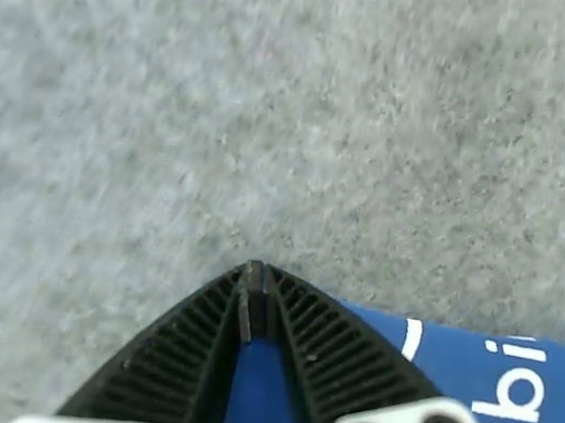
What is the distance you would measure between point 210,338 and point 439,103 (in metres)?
0.081

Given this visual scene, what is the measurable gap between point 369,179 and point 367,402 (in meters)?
0.058

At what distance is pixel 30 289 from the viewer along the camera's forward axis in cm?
11.0

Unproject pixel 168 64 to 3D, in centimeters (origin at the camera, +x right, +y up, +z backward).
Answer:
(-2.5, 3.2, -10.8)

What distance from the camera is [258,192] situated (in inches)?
4.66

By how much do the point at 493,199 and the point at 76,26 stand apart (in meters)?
0.111

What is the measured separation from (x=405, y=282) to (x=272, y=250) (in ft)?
0.125

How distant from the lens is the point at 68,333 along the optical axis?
0.113 meters

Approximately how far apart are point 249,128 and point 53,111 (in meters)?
0.042

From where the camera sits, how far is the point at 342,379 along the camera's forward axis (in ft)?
0.293

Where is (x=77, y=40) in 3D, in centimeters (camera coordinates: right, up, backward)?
(-4.3, 3.6, -10.3)

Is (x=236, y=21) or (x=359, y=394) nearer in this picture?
(x=359, y=394)

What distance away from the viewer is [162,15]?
0.106 meters

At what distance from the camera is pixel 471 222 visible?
0.134 m

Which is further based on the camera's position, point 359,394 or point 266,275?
point 266,275

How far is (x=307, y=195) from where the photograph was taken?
0.122 metres

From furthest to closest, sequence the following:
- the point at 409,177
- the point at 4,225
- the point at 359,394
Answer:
the point at 409,177
the point at 4,225
the point at 359,394

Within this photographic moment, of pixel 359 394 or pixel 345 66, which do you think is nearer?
pixel 359 394

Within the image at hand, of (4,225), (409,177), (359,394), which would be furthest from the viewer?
(409,177)

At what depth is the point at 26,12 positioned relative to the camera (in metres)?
0.100

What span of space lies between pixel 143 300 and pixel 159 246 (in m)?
0.013

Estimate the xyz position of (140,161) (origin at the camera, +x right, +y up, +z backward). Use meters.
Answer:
(-0.032, 0.011, -0.111)

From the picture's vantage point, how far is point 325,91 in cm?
11.8
